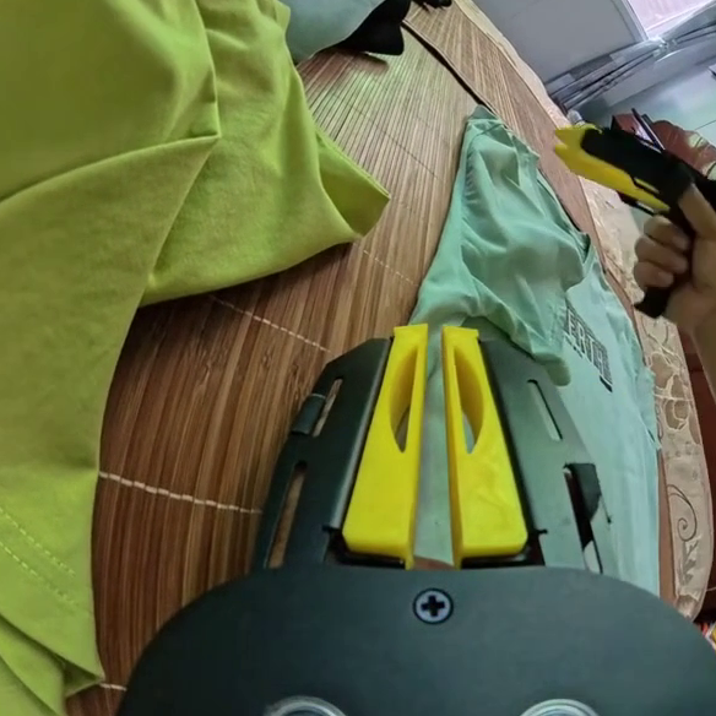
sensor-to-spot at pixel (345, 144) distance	8.6 in
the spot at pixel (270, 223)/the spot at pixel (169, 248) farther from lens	the spot at pixel (270, 223)
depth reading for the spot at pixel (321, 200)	6.3 in
